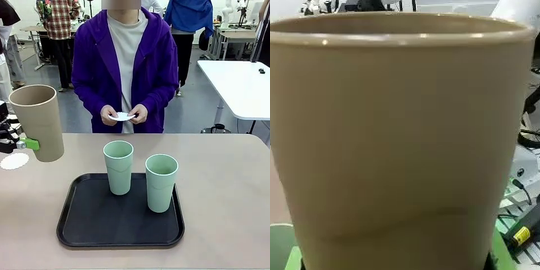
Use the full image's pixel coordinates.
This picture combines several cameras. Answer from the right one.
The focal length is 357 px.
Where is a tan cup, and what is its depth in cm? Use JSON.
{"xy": [390, 169], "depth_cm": 6.9}
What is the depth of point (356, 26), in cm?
11.2
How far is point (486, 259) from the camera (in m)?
0.10
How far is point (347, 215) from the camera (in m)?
0.08
